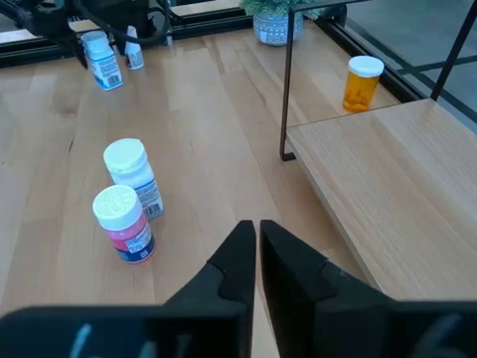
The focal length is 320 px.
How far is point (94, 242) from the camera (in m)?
0.33
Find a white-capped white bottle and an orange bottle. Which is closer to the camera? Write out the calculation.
White-capped white bottle: pixel (99, 53), depth ~ 50.5 cm
Orange bottle: pixel (365, 65), depth ~ 42.3 cm
Comparison: 42.3 < 50.5
Answer: orange bottle
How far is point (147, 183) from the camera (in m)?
0.32
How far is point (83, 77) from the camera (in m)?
0.59
